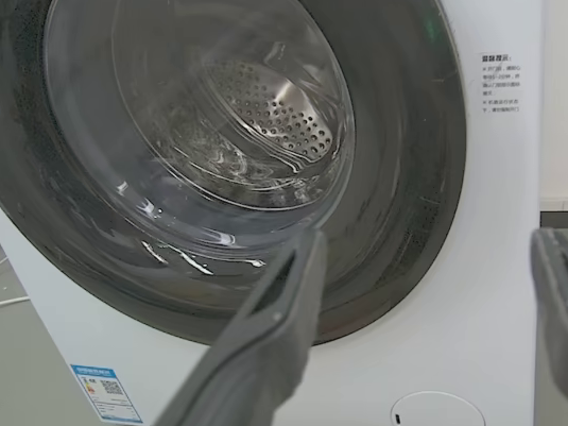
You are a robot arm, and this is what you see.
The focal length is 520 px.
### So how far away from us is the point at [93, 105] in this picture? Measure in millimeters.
Its depth is about 601 millimeters.

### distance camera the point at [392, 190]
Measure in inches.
I'd estimate 17.3 inches.

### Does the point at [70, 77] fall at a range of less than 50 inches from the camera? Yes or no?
Yes.

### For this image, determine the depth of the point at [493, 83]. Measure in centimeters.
39.0 centimeters or so.

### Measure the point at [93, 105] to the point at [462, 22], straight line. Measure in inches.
It's about 15.5 inches.

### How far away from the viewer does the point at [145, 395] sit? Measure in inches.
I'd say 30.5 inches.

